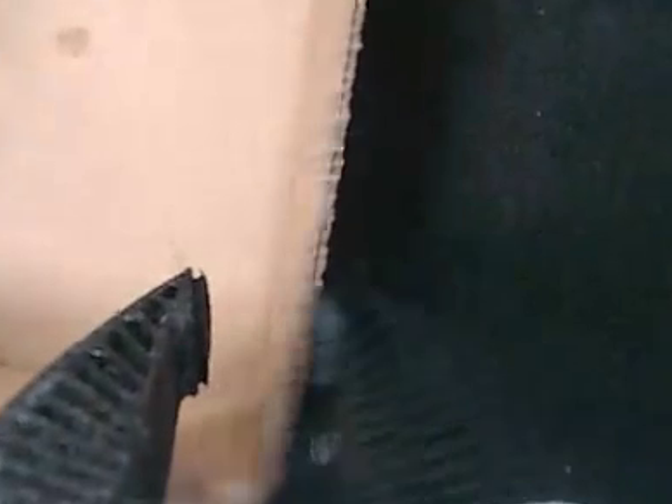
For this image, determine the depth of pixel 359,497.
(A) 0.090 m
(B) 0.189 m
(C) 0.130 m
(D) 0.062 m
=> (A)
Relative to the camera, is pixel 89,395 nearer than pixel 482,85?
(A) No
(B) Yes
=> (B)
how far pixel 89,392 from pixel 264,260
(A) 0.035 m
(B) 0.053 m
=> (B)
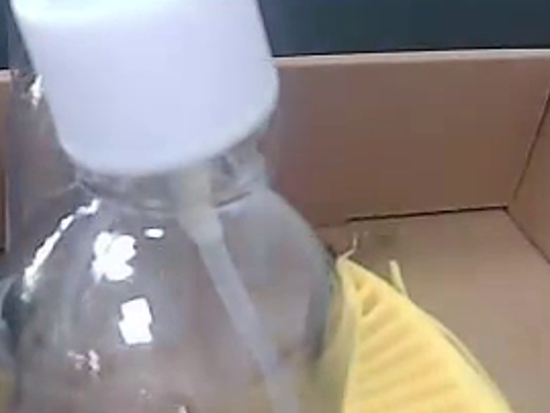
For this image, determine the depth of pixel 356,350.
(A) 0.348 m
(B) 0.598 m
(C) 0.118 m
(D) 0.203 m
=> (C)
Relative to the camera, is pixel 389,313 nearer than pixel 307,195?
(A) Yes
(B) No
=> (A)
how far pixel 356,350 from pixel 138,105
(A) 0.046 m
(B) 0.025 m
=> (A)
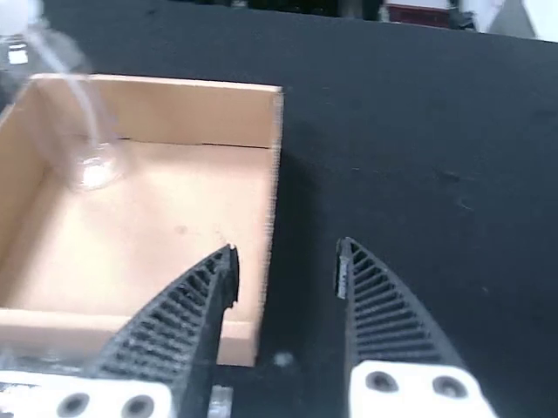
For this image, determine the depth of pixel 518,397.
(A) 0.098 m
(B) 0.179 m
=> (B)
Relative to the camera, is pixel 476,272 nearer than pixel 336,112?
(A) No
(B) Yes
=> (B)
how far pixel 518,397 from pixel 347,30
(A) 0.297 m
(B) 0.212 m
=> (A)
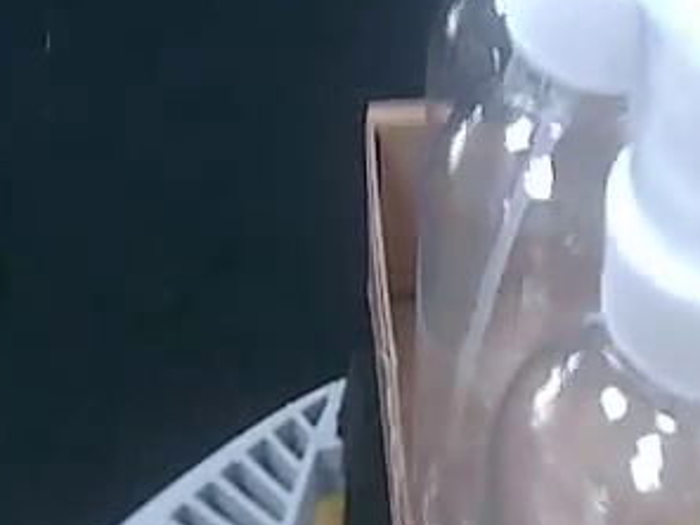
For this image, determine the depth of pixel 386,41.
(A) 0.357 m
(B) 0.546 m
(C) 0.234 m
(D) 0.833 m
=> (A)
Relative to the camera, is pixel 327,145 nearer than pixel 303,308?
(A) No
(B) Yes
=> (A)
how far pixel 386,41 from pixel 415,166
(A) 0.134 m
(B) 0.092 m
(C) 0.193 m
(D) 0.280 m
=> (A)
